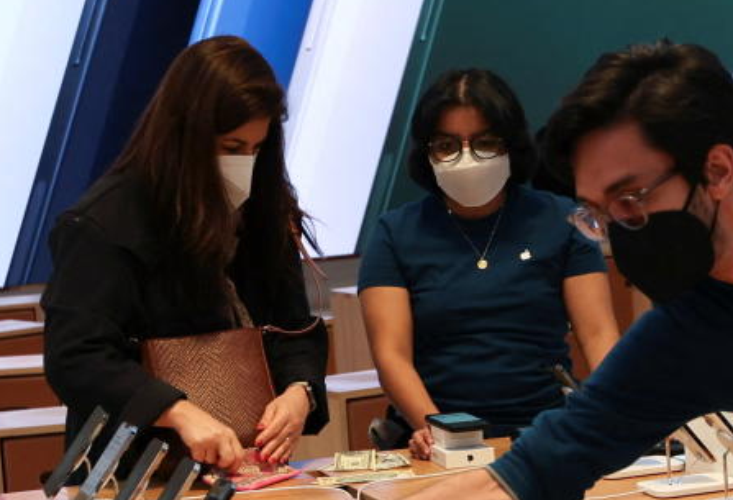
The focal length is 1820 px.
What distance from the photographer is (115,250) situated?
121 inches

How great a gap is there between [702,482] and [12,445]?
10.3 feet

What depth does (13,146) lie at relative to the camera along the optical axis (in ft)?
28.5

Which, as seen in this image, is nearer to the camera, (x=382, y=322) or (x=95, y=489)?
(x=95, y=489)

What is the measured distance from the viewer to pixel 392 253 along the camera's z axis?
3767 mm

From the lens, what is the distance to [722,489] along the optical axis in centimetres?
257

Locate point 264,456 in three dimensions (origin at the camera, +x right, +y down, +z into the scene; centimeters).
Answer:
(-17, 34, 304)

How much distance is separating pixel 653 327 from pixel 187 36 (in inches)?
276

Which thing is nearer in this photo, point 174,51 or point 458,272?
point 458,272

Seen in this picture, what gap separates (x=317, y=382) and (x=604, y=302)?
0.73m

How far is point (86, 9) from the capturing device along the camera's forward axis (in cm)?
862

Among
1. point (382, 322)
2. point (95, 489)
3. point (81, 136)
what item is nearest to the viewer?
point (95, 489)

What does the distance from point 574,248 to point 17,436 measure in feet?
7.22

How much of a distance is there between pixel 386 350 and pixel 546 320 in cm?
34

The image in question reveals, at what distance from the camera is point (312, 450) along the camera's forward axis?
583cm

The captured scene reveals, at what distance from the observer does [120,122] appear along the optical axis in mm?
8734

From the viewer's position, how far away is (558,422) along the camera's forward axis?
6.70 feet

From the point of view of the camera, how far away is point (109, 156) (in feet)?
28.4

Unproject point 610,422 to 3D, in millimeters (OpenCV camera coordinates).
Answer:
(271, 191, 2006)

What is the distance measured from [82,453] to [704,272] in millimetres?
1166

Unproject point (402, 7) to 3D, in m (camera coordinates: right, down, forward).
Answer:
(0.18, -1.19, 8.93)

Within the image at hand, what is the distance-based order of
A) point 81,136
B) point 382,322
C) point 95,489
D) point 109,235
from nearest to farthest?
point 95,489 < point 109,235 < point 382,322 < point 81,136

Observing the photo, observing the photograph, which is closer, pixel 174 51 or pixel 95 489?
pixel 95 489
